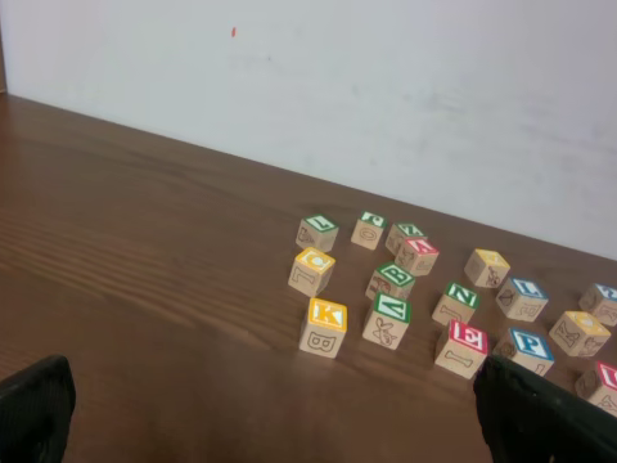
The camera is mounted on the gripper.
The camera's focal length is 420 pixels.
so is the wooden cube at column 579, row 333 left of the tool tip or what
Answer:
No
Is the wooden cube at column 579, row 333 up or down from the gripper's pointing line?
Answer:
Down
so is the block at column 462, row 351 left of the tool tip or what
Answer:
No
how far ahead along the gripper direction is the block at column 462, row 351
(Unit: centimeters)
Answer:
Approximately 18.4 centimeters
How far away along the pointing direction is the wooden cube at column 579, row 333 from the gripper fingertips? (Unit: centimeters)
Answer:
Approximately 22.9 centimeters
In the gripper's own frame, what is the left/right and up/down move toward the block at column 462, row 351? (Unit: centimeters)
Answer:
15.1 centimeters right / 15.8 centimeters down
